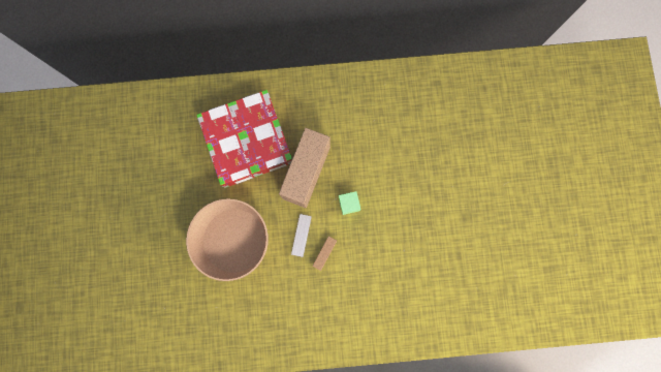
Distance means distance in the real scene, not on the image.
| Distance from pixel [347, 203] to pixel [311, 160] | 105 millimeters |
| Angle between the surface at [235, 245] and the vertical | 90 deg |
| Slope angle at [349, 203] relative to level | 0 deg |
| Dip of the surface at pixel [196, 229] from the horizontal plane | 81 deg |
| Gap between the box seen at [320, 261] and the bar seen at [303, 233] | 23 millimeters |
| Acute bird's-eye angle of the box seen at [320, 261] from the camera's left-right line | 62 deg |
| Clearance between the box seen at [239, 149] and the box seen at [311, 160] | 7 millimeters |
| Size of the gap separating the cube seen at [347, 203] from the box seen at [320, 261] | 47 millimeters |
